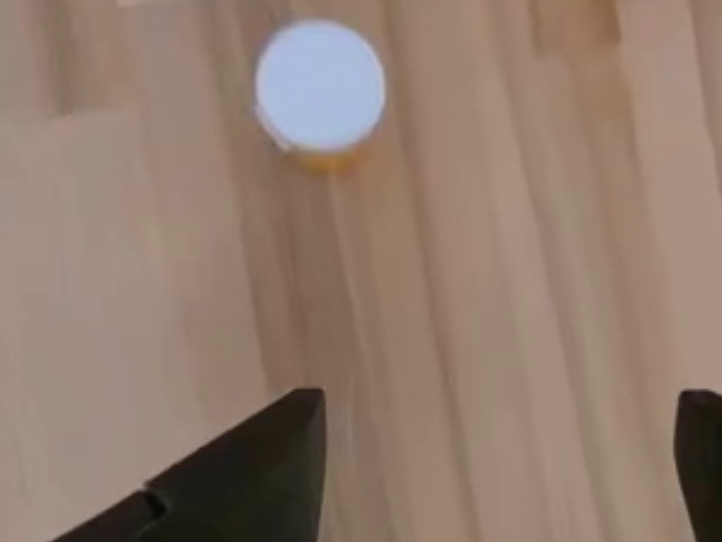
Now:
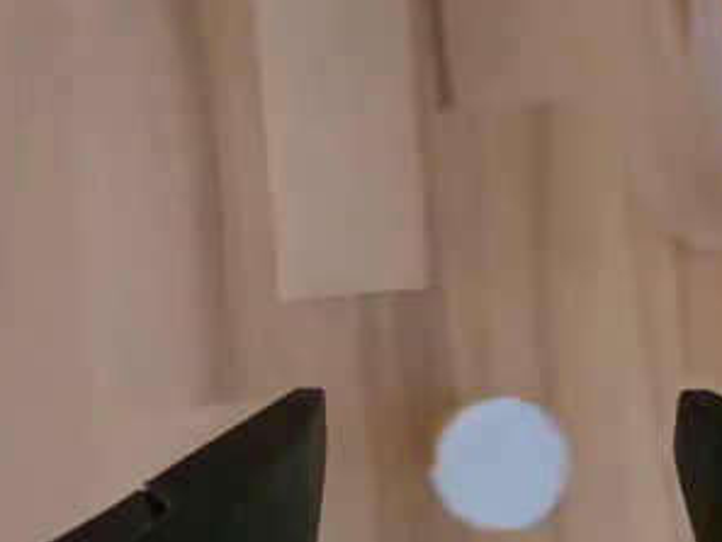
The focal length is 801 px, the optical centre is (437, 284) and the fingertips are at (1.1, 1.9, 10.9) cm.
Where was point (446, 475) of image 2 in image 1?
[269, 100]
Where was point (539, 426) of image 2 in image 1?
[359, 48]
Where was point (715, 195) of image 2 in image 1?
out of view
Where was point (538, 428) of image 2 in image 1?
[358, 50]
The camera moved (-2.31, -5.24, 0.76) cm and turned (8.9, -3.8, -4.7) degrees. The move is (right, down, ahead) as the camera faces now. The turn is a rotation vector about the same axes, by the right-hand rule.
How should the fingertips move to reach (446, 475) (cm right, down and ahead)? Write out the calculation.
In image 1: (269, 100)
Lens distortion: small
Without the rotation = (269, 100) rotated by (-8.9, 3.8, 4.7) degrees = (337, 218)
Parallax in y = 218 - 475 = -257 px
Pixels from centre = 218 - 284 = -66 px
Depth = (focal length · move down - pixels from centre · move ahead) / parallax = (801 · (-5.24) - (-66) · 0.76) / (-257) = (-4197.24 - (-50.16)) / (-257) = -4147.08 / (-257) = 16.1 cm
Right of the camera = (x - centre x) · depth / focal length = (446 - 437) · 16.1 / 801 = 0.2 cm
Down from the camera = (y - centre y) · depth / focal length = (475 - 284) · 16.1 / 801 = 3.8 cm
Offset = (right, down, depth) - fingertips = (0.2, 3.8, 16.1) - (1.1, 1.9, 10.9) = (-0.9, 1.9, 5.2) cm
Would closing now pinch that exact spot? no
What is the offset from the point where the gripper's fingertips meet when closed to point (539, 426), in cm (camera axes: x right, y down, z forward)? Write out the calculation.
In image 1: (359, 48)
Lens distortion: small
Without the rotation = (359, 48) rotated by (-8.9, 3.8, 4.7) degrees = (428, 176)
Parallax in y = 176 - 426 = -250 px
Pixels from centre = 176 - 284 = -108 px
Depth = (focal length · move down - pixels from centre · move ahead) / parallax = (801 · (-5.24) - (-108) · 0.76) / (-250) = (-4197.24 - (-82.08)) / (-250) = -4115.16 / (-250) = 16.5 cm
Right of the camera = (x - centre x) · depth / focal length = (539 - 437) · 16.5 / 801 = 2.1 cm
Down from the camera = (y - centre y) · depth / focal length = (426 - 284) · 16.5 / 801 = 2.9 cm
Offset = (right, down, depth) - fingertips = (2.1, 2.9, 16.5) - (1.1, 1.9, 10.9) = (1.0, 1.0, 5.6) cm
Would closing now pinch that exact spot? no
